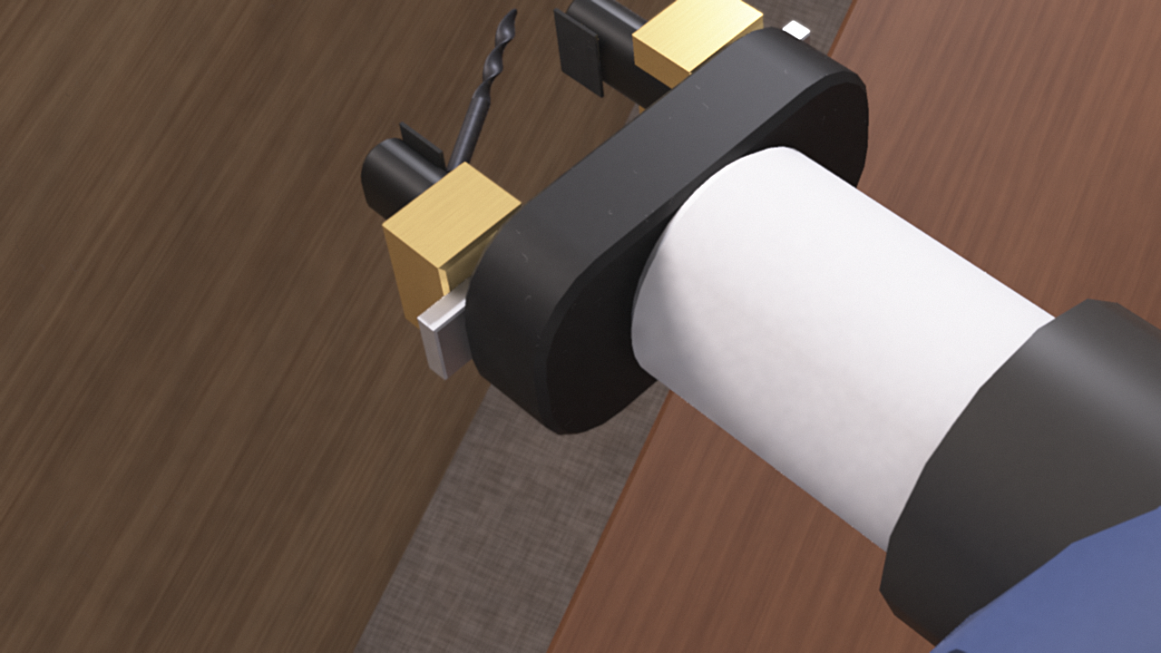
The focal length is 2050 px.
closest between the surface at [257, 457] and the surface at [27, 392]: The surface at [27, 392].
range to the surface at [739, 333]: 40.4 cm.
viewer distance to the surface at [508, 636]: 150.8 cm.
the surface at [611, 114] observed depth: 164.6 cm.
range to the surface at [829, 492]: 40.2 cm.
